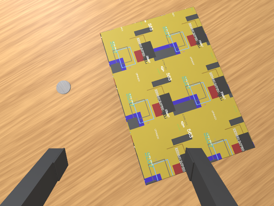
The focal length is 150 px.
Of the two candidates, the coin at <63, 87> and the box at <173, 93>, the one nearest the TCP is the box.
